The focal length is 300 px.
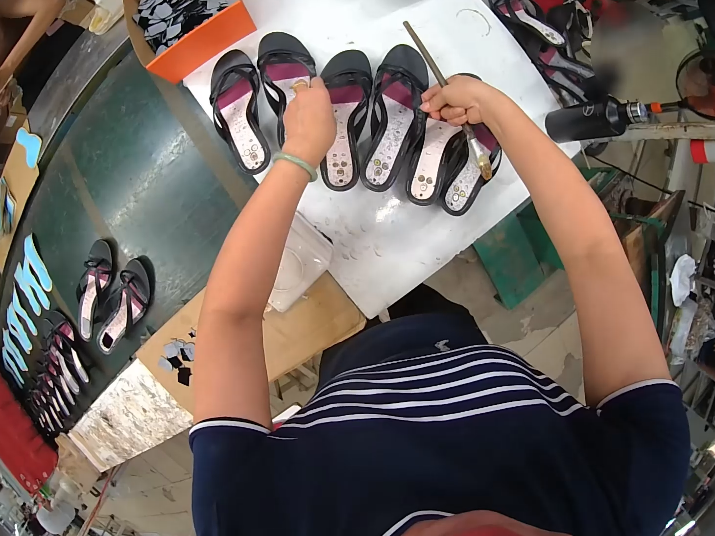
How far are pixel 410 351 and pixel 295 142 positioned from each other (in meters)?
0.31

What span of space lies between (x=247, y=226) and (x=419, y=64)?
382 millimetres

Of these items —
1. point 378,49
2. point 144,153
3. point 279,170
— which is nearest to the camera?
point 279,170

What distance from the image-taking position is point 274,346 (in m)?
0.57

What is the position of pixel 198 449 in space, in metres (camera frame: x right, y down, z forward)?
(-0.133, 0.154, 0.193)

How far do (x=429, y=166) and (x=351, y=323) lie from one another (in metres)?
0.32

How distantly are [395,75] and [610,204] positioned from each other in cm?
92.9

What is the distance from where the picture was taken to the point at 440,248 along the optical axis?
53.4 centimetres

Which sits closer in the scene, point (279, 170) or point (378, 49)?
point (279, 170)

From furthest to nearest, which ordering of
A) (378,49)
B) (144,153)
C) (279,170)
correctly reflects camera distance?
1. (144,153)
2. (378,49)
3. (279,170)

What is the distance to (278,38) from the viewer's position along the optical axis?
0.40 meters

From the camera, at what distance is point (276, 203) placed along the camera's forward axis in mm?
307

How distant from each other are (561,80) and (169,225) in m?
0.90

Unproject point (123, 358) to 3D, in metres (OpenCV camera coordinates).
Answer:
(-0.607, 0.242, 0.578)

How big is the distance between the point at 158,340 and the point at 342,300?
0.43 metres

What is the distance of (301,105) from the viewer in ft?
1.10

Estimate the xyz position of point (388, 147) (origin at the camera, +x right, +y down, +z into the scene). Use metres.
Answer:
(0.047, -0.183, 0.430)

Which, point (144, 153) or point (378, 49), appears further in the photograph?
point (144, 153)

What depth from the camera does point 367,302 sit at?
0.55 m

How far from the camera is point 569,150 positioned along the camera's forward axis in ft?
1.68

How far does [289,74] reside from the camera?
0.43m

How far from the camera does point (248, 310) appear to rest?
0.30m
